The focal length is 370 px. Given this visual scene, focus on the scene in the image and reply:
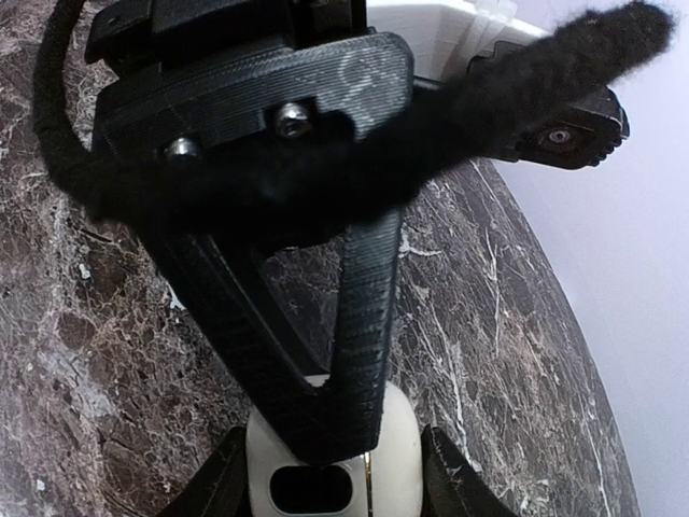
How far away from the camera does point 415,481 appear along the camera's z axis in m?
0.07

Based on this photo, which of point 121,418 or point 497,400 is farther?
point 497,400

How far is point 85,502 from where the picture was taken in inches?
3.87

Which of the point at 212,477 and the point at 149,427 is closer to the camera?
the point at 212,477

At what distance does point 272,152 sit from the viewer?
0.217ft

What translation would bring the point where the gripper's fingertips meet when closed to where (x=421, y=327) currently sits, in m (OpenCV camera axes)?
(0.062, -0.003, 0.162)

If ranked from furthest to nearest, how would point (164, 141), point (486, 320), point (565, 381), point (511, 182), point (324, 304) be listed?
point (511, 182) → point (565, 381) → point (486, 320) → point (324, 304) → point (164, 141)

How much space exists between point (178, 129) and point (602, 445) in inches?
21.54

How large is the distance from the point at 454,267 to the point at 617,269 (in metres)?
0.34

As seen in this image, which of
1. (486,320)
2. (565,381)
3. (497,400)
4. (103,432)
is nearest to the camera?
(103,432)

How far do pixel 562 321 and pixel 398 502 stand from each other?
18.06 inches

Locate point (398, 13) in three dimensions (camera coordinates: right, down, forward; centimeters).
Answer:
(1.8, -6.8, 8.6)

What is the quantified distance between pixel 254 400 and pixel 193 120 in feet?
0.18

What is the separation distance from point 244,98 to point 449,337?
24.7 cm

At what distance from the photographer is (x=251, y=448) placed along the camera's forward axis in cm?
7.7

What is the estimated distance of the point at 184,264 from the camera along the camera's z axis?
64 mm

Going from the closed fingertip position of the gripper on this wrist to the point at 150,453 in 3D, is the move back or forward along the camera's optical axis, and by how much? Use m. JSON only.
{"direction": "forward", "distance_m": 0.031}

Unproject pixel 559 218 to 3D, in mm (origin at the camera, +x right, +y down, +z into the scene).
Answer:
(359, -66, 513)

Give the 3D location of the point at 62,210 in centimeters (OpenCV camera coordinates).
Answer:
(-13.4, -2.4, 14.8)

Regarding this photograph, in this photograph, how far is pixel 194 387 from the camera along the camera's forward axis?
15.0 centimetres

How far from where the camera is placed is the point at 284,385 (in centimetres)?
6.6

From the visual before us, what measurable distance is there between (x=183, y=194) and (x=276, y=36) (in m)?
0.04

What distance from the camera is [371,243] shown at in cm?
6.5

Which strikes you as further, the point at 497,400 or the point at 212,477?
the point at 497,400

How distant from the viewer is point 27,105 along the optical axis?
155 mm

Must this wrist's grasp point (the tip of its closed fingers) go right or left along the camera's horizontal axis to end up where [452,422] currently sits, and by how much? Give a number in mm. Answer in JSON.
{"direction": "right", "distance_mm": 81}

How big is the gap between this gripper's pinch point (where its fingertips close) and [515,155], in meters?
0.11
